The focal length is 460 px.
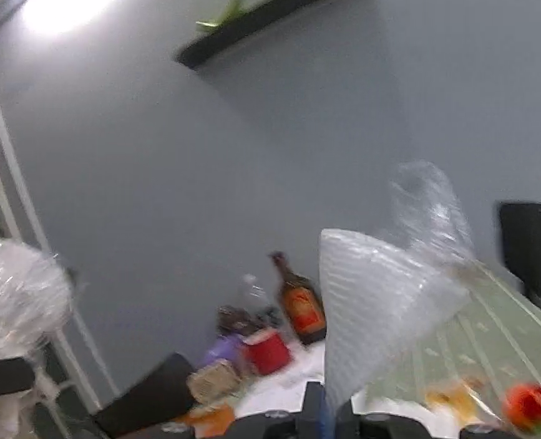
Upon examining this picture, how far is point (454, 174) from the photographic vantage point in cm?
121.4

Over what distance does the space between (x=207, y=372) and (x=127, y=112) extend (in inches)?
33.57

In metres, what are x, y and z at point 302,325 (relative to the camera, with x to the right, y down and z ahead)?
(0.080, 0.266, 1.150)

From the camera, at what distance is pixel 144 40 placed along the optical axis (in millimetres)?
1412

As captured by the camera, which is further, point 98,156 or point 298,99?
point 98,156

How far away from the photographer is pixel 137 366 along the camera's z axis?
4.857ft

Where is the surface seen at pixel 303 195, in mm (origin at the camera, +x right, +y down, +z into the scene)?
(92, -68, 1316)

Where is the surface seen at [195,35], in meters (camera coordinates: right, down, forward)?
(-0.243, -0.577, 1.371)

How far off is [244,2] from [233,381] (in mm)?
1085

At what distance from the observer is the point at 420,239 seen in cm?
101.3

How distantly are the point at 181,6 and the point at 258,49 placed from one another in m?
0.313

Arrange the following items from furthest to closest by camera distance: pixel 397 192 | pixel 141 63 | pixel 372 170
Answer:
pixel 141 63 → pixel 372 170 → pixel 397 192

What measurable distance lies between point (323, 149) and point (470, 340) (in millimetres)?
763

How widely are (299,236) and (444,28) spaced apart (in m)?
0.739

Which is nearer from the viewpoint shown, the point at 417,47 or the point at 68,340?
the point at 417,47

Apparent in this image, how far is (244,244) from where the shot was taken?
1363mm

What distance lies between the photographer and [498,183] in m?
1.184

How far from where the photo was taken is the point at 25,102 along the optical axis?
154.2 centimetres

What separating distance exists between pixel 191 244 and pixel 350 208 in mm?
486

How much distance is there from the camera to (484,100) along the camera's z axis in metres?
1.184

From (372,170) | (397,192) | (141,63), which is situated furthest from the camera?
(141,63)

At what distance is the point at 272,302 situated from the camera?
4.405 feet

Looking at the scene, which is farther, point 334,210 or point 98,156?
point 98,156
